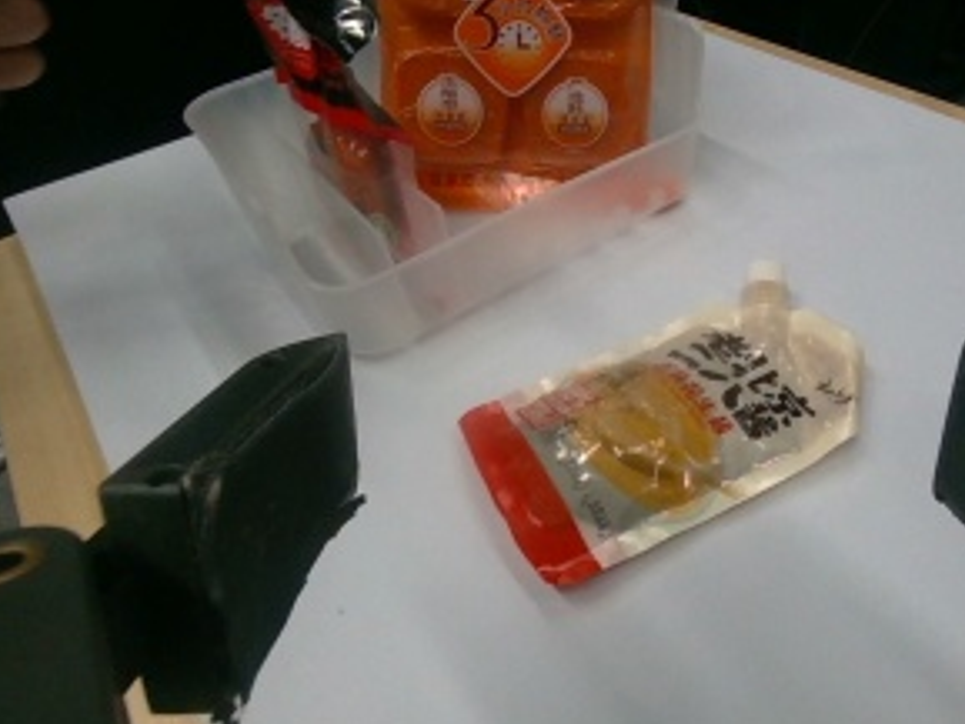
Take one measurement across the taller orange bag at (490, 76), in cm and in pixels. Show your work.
Actual size: about 14.2 cm
Edges: (385, 76), (649, 76)
Size in pixels = 649 - 385 = 264 px
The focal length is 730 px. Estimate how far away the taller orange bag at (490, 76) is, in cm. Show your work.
Depth = focal length * actual size / size in pixels = 730 * 14.2 / 264 = 39.3 cm
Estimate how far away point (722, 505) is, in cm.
26.1
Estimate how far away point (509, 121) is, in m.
0.39
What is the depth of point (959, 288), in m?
0.34
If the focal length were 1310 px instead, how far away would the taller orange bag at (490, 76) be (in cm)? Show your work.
Depth = focal length * actual size / size in pixels = 1310 * 14.2 / 264 = 70.5 cm
